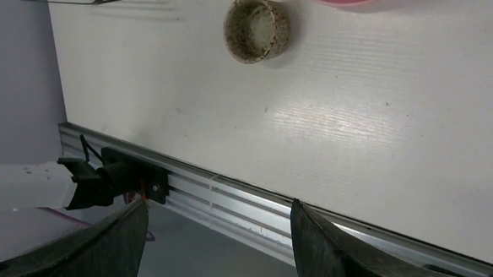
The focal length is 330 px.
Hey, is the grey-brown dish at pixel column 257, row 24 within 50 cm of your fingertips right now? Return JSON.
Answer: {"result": true}
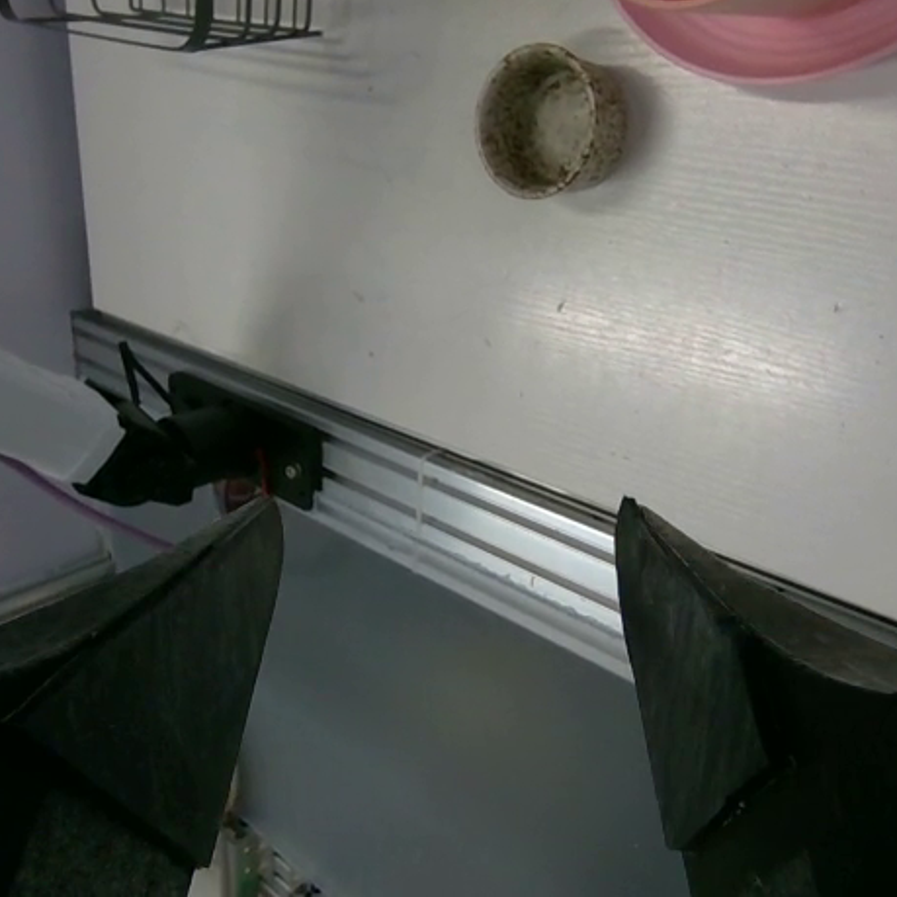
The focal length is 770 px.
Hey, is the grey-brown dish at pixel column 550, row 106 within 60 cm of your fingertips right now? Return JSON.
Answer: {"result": true}
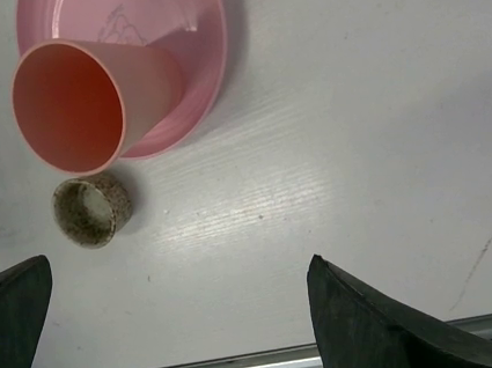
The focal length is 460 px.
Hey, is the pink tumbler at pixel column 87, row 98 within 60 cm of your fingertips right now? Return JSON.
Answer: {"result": true}
